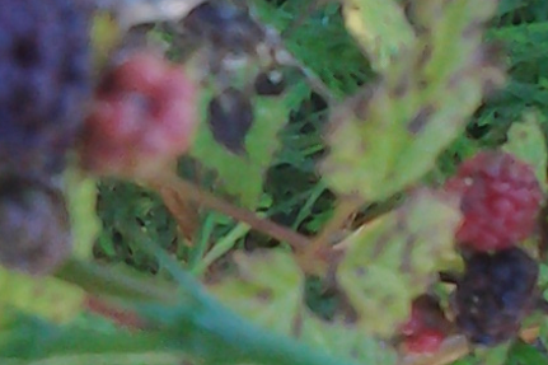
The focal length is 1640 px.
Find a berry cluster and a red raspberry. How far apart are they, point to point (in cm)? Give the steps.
Berry cluster: at (487, 254), depth ≈ 25.1 cm
Red raspberry: at (139, 117), depth ≈ 15.3 cm
Gap across the image ≈ 4.1 cm
Depth gap = 25.1 − 15.3 = 9.8 cm
Distance = √(gap across the image² + depth gap²) = √(4.1² + 9.8²) = 10.6 cm
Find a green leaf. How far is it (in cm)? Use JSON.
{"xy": [424, 76], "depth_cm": 18.8}
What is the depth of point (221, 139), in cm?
24.9
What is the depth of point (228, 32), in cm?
27.3
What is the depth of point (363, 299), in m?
0.215
